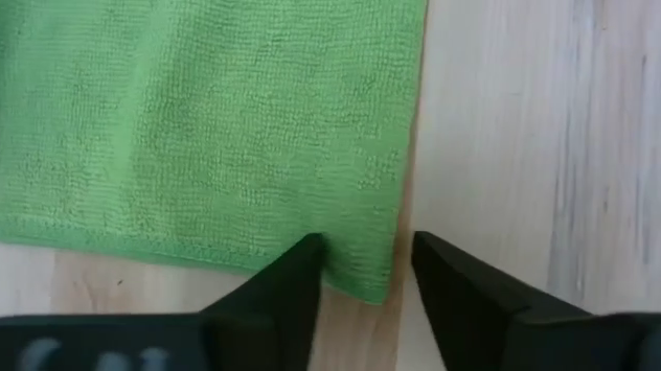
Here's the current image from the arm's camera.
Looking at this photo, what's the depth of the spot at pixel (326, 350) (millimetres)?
It's 112 millimetres away.

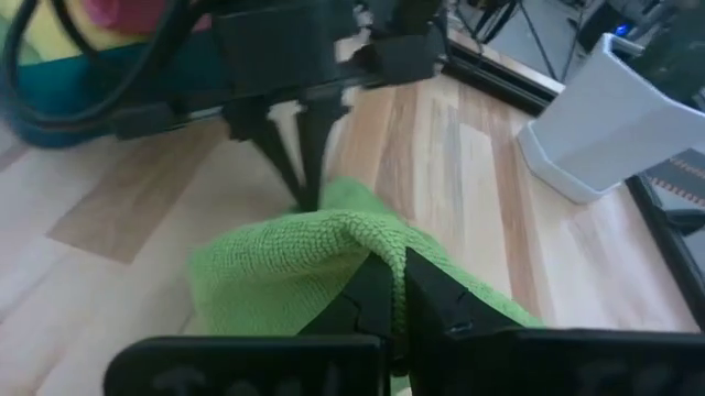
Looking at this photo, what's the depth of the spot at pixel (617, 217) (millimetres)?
It's 433 millimetres away.

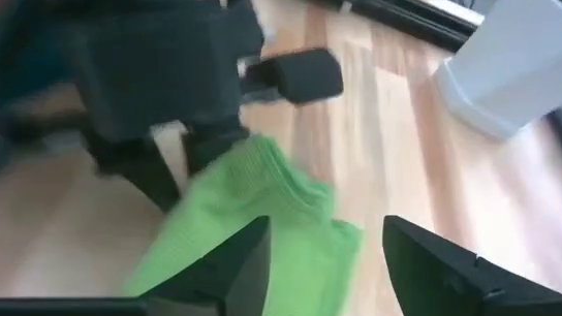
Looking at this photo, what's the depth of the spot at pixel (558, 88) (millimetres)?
It's 314 millimetres away.

